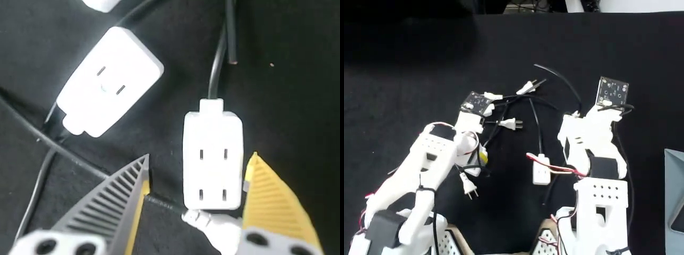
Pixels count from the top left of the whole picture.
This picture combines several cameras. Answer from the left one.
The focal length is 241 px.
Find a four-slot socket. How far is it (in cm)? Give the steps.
Location: (212, 160)
Endpoints: (213, 99), (213, 209)
Size in pixels = 209 - 99 = 110 px
Physical size ≈ 5.5 cm
Distance from the camera = focal length · physical size / size in pixels = 241 · 5.5 / 110 = 12.1 cm
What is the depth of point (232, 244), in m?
0.14
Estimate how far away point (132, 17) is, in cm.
12.2
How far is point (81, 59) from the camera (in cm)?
12.8
